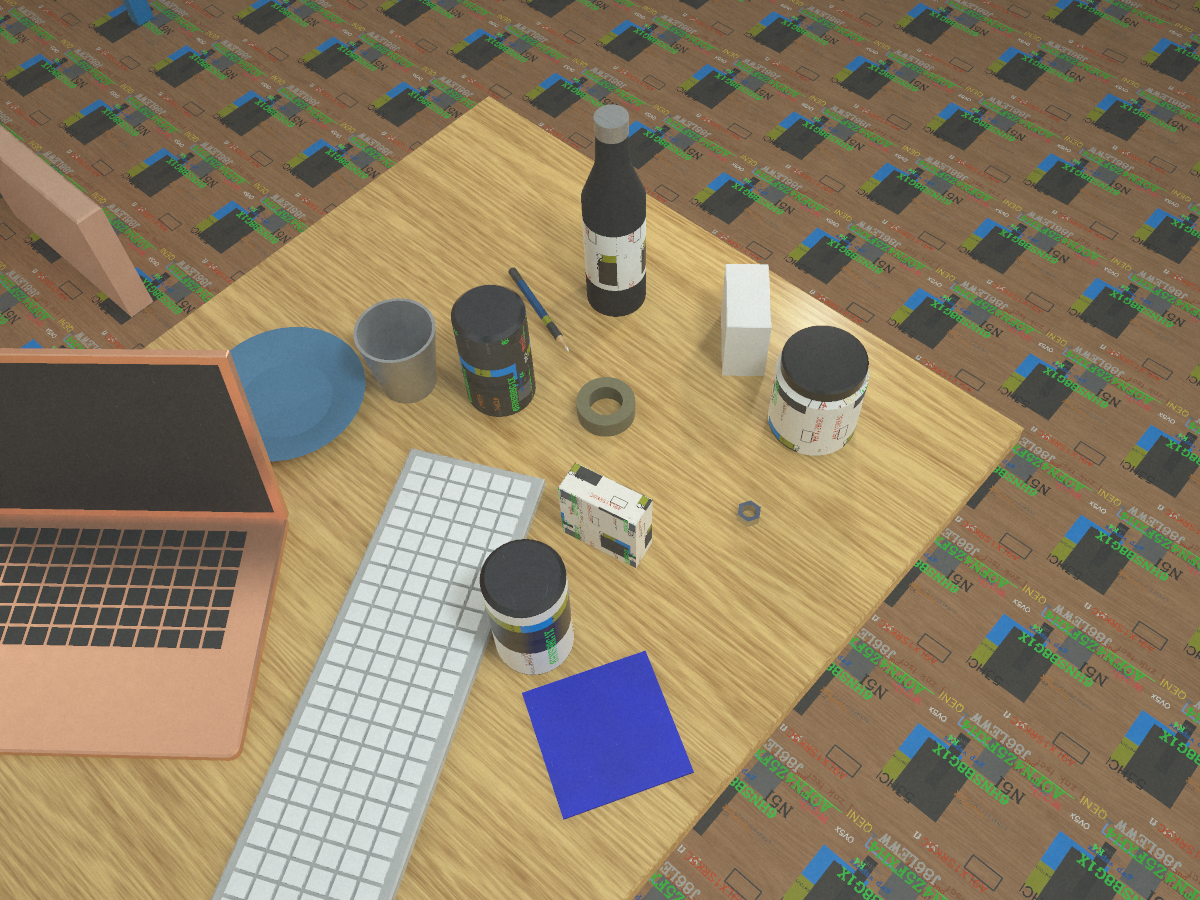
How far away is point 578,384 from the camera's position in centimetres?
111.1

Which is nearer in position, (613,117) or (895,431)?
(613,117)

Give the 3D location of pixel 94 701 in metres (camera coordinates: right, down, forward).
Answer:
(-0.413, 0.206, 0.940)

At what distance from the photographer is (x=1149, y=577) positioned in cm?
185.3

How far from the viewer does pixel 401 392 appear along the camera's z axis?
1.08m

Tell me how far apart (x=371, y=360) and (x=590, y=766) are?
0.41m

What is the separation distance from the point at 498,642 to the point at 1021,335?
4.998 feet

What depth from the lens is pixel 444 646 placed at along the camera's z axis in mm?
953

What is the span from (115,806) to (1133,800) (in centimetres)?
140.0

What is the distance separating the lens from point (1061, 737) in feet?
5.63

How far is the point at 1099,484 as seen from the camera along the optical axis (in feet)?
6.39

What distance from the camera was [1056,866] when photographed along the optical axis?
1619 millimetres

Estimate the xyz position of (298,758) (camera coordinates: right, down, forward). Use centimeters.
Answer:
(-23.7, 24.3, 90.4)

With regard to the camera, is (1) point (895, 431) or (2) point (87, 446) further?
(1) point (895, 431)

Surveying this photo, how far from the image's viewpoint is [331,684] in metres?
0.94

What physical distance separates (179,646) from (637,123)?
1782mm

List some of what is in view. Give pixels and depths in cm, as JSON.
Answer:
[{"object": "pencil", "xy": [537, 307], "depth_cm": 115.4}, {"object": "cup", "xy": [396, 340], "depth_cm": 110.7}]

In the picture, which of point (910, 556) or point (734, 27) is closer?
point (910, 556)
